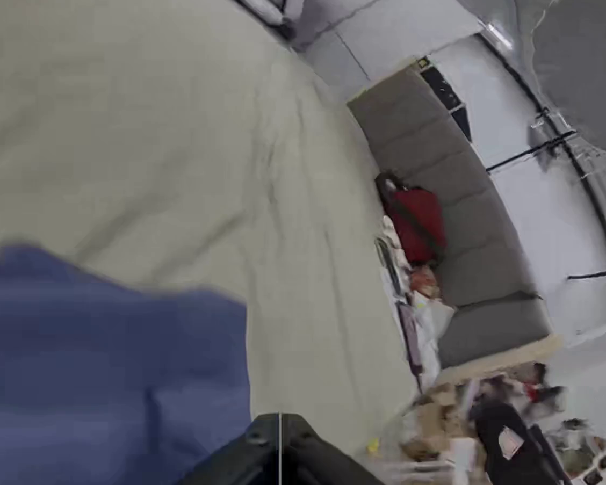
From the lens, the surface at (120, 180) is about 8 inches away.
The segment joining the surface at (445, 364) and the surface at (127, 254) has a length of 36 inches.
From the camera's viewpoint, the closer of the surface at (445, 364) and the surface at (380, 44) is the surface at (445, 364).
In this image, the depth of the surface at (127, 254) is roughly 7 inches.
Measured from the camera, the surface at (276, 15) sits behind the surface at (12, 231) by 73 inches.
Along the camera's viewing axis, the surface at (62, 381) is 4 inches out.
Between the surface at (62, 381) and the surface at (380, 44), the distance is 127 inches.
